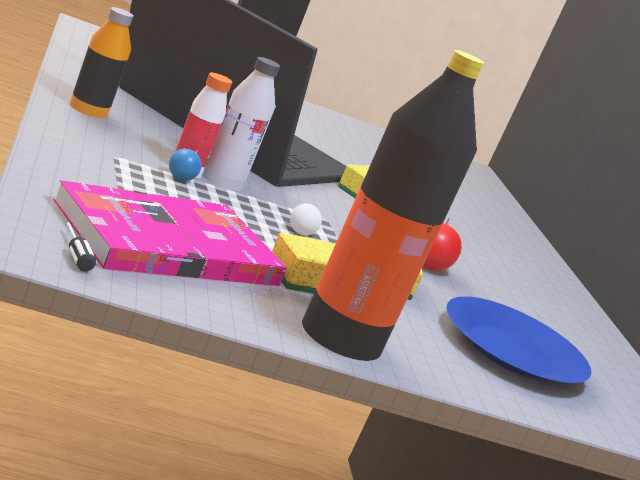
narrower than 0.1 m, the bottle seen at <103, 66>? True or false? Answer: True.
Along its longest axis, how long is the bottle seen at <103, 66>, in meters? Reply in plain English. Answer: That's around 0.14 m.
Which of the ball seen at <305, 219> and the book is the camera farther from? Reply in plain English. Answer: The ball is deeper.
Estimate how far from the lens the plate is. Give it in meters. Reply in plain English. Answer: Roughly 1.33 m from the viewpoint.
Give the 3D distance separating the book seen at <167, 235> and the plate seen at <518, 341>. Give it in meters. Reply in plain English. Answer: About 0.45 m apart.
